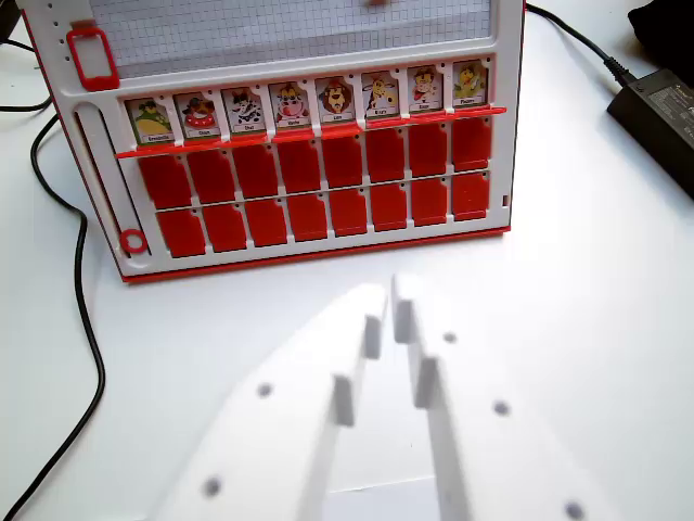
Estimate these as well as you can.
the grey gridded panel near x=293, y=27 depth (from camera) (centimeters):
23.9
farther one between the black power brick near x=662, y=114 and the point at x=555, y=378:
black power brick near x=662, y=114
